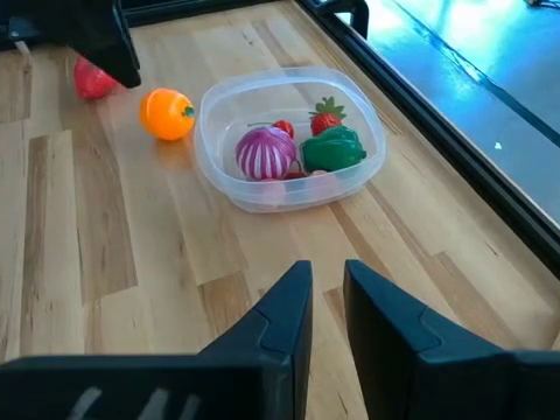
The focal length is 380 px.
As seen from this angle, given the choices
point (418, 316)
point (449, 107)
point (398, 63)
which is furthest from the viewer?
point (398, 63)

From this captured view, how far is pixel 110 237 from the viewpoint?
0.343 metres

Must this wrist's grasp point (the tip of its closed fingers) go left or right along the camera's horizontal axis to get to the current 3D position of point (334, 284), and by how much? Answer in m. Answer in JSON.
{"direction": "right", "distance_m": 0.028}

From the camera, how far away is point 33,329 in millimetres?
291

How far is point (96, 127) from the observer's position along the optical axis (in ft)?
1.440

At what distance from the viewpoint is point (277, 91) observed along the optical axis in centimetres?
43.3

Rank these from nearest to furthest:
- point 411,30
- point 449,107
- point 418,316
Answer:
point 418,316 → point 449,107 → point 411,30

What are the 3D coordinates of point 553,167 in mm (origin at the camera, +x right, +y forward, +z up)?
(1215, 1619, 189)

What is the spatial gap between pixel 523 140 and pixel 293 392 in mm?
2059

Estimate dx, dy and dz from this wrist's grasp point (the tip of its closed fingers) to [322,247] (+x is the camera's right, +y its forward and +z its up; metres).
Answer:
(0.021, 0.218, -0.013)

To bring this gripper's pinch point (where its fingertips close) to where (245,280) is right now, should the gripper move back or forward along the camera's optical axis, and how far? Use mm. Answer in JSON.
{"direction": "forward", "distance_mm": 202}

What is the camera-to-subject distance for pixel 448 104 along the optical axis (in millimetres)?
1917

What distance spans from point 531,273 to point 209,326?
0.860ft

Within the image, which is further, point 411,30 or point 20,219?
point 411,30

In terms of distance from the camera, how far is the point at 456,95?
1.967 meters

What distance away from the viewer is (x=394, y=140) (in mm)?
408

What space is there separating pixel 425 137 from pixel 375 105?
0.075 metres

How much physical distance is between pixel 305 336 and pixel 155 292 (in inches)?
10.08

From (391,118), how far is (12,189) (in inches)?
15.83

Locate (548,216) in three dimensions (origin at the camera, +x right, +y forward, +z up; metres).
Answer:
(0.232, 0.314, -0.005)

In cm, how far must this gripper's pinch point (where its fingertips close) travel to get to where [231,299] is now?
20.6

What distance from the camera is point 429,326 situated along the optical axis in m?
0.066

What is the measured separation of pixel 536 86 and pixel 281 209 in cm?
225.3

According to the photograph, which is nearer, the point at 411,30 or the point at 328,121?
the point at 328,121

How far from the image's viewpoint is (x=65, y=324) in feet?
0.959

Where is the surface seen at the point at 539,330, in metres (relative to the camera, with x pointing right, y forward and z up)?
(0.194, 0.271, -0.090)

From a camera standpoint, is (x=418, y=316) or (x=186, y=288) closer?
(x=418, y=316)
